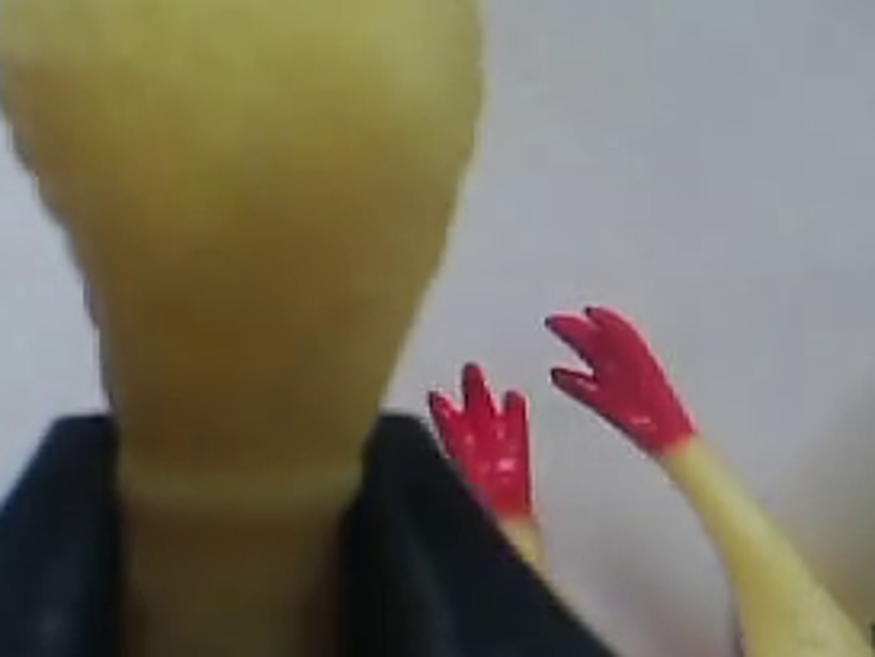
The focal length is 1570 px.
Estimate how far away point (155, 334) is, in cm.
9.9
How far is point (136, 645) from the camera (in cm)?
10.1
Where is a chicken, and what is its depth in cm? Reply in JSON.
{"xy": [235, 17], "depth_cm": 9.5}
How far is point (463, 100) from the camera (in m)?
0.103
